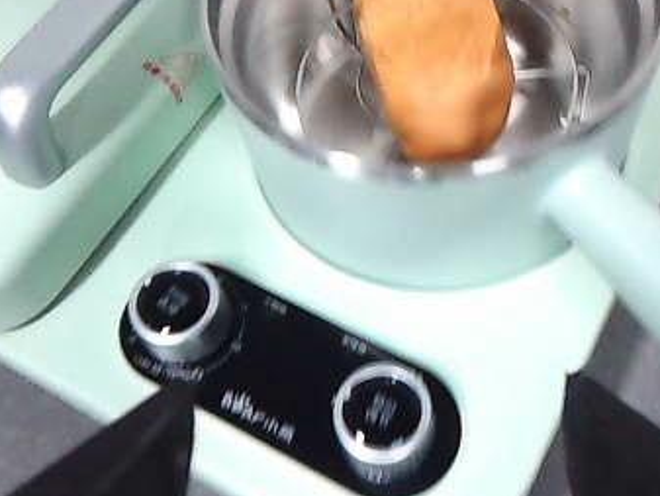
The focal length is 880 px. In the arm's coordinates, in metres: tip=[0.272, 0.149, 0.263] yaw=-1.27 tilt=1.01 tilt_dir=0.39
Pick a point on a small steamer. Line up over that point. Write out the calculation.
Small steamer: pixel (537, 20)
Where the gripper would land: below the picture
Error right in the picture ≈ 0.046 m
Error up in the picture ≈ 0.208 m
Picture right, in the arm's axes = (cos(yaw), sin(yaw)) = (cos(-1.27), sin(-1.27)) = (0.296, -0.955)
Picture up, in the arm's axes = (-sin(yaw), cos(yaw)) = (0.955, 0.296)
Move = error right * picture right + error up * picture up = 0.046 * (0.296, -0.955) + 0.208 * (0.955, 0.296) = (0.212, 0.018) m
Goal = tip + move = (0.272, 0.149) + (0.212, 0.018) = (0.484, 0.167) m
Length of the move = sqrt(0.212^2 + 0.018^2) = 0.213 m
Already lined up (within 0.02 m)? 0.213 >= 0.02, so no
